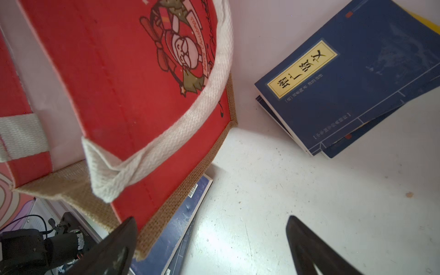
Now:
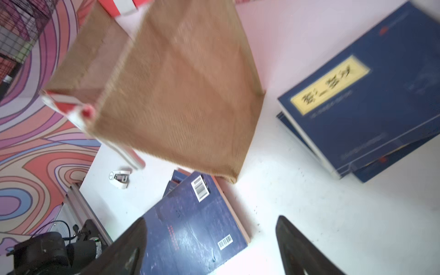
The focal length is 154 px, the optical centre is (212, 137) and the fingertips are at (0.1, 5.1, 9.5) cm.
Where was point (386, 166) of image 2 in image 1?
[351, 141]
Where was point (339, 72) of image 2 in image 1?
[311, 57]
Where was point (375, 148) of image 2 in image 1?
[342, 127]
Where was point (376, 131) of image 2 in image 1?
[342, 111]
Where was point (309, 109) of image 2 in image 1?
[285, 92]
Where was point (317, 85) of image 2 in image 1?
[291, 69]
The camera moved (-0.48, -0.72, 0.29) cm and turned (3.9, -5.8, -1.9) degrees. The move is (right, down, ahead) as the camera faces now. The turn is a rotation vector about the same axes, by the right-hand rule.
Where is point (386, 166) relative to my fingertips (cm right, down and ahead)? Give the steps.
Match in image 1: (351, 141)
Lens distortion: small
Without the rotation = (351, 141) rotated by (-3.9, 5.8, 1.9) degrees = (383, 158)
Disparity in y = 158 − 166 = -8 px, too small to triangulate
Depth by eye ≈ 20.4 cm
Right of the camera ≈ 23.2 cm
Down from the camera ≈ 3.6 cm
From the fingertips = (right, down, depth) − fingertips = (23.2, 3.6, 20.4) − (0.1, 5.1, 9.5) = (23.1, -1.5, 10.9) cm
Between the fingers? no
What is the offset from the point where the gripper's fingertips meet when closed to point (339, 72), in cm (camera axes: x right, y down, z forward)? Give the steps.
Match in image 1: (311, 57)
Lens distortion: small
Without the rotation = (311, 57) rotated by (-3.9, 5.8, 1.9) degrees = (333, 68)
Disparity in x = 333 − 339 = -6 px, too small to triangulate
Depth by eye ≈ 22.1 cm
Right of the camera ≈ 18.4 cm
Down from the camera ≈ -8.6 cm
From the fingertips = (right, down, depth) − fingertips = (18.4, -8.6, 22.1) − (0.1, 5.1, 9.5) = (18.3, -13.7, 12.6) cm
Between the fingers? no
